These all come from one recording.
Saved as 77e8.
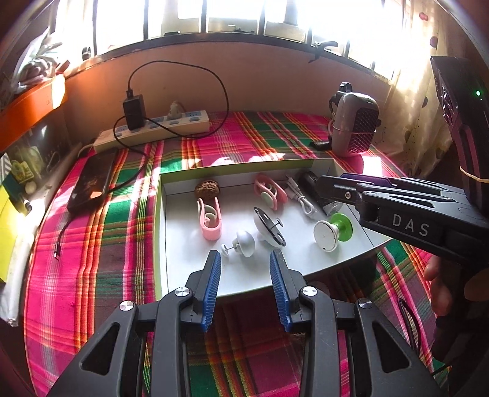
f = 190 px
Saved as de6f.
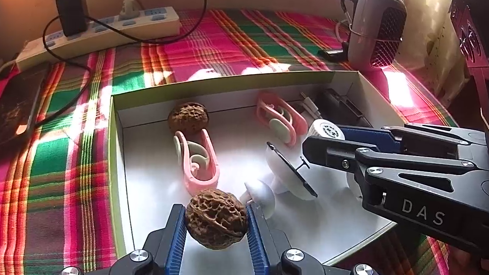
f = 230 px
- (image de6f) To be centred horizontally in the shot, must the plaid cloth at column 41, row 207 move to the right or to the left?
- right
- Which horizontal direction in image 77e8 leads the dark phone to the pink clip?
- right
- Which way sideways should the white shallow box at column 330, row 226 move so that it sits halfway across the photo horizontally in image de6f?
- left
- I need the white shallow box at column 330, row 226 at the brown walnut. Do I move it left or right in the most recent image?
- left
